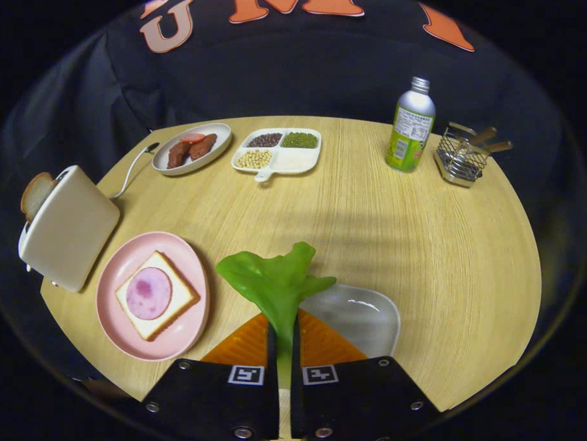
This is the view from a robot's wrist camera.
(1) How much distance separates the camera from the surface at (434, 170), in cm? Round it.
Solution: 33 centimeters
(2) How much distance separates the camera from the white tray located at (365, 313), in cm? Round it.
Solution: 19 centimeters
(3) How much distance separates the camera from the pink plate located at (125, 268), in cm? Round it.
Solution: 24 centimeters
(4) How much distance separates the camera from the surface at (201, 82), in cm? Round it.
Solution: 58 centimeters
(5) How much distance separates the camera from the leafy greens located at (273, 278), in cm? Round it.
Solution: 16 centimeters
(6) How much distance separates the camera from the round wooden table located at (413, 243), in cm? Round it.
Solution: 25 centimeters
